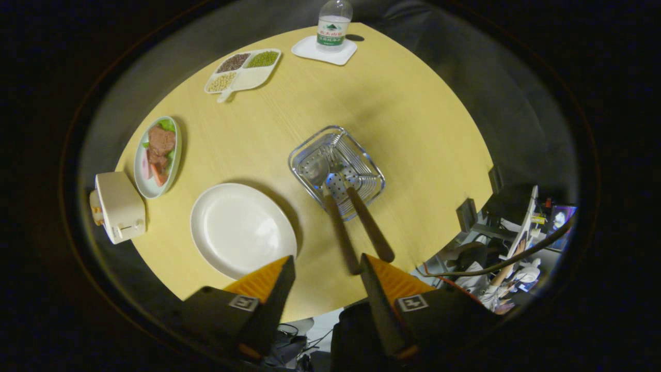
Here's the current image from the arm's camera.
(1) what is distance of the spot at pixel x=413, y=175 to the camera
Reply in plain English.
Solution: The depth of the spot at pixel x=413, y=175 is 11.6 inches.
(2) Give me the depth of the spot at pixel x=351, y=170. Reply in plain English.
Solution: The camera's distance to the spot at pixel x=351, y=170 comes out to 10.2 inches.
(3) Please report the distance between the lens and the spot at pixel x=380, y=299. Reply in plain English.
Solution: In camera coordinates, the spot at pixel x=380, y=299 has a depth of 3.0 inches.
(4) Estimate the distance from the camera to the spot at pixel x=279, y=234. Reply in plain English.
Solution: The spot at pixel x=279, y=234 is at a depth of 10.5 inches.
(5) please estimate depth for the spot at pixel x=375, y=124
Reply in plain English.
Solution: The z-distance from the camera to the spot at pixel x=375, y=124 is 11.1 inches.
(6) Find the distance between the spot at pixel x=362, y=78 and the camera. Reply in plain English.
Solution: The spot at pixel x=362, y=78 lies at roughly 10.7 inches from the camera.
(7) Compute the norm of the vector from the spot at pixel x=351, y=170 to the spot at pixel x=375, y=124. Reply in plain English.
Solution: The spot at pixel x=375, y=124 lies at a distance from the spot at pixel x=351, y=170 of about 4.7 inches.
